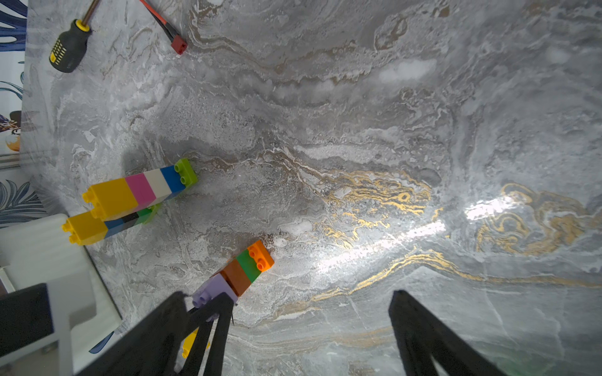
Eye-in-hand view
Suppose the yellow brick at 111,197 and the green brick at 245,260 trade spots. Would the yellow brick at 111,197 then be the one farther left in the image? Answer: no
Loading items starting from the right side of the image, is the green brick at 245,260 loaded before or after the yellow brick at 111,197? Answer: before
